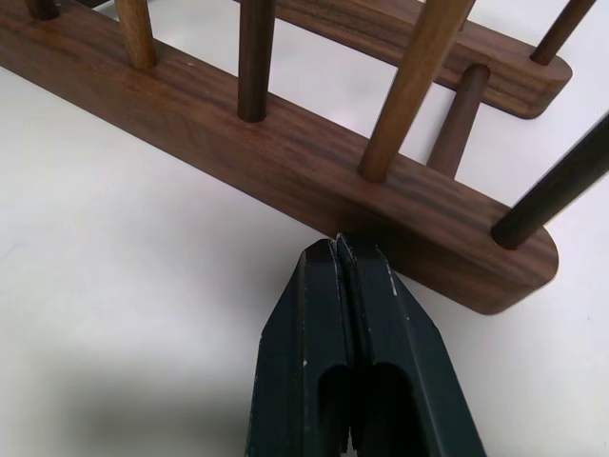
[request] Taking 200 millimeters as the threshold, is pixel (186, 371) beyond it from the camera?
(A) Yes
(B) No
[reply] B
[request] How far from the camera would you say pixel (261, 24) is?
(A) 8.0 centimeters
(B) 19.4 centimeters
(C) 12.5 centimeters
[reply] A
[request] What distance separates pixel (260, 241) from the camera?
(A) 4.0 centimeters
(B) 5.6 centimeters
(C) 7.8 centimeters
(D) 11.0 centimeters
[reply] D
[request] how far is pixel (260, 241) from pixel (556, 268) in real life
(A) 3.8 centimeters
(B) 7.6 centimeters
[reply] B
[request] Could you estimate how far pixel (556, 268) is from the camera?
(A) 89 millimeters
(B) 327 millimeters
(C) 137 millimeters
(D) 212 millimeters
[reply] A
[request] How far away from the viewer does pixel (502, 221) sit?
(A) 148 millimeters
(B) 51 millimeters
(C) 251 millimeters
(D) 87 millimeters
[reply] D
